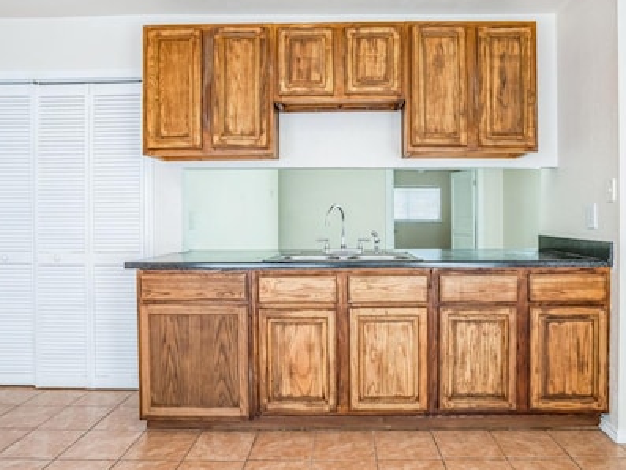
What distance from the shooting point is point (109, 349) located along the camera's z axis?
3.87m

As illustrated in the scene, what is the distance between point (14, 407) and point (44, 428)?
0.49 meters

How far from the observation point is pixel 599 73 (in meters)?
2.97

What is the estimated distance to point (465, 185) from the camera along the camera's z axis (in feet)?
12.7

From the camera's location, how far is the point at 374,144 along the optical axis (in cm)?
368

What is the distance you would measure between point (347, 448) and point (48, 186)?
2608 millimetres

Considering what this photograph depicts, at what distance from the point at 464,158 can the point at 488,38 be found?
730 millimetres

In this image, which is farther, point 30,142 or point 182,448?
point 30,142

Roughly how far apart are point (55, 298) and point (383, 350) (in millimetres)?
2267

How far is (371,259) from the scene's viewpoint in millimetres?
3145

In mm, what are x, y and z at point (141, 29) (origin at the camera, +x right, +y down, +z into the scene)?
(-1114, -1341, 3784)

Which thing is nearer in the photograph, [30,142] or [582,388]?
[582,388]

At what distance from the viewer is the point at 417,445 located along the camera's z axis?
2.86 m

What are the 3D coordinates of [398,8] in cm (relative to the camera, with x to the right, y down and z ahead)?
(53, -140, 352)

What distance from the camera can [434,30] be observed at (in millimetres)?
3271

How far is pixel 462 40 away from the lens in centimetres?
327

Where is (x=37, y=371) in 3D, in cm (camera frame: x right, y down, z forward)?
(-184, 91, 392)

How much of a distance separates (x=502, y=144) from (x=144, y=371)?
93.7 inches

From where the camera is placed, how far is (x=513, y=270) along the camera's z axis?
2.97 metres

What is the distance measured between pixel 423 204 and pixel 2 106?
9.49 ft

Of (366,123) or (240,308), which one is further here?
(366,123)
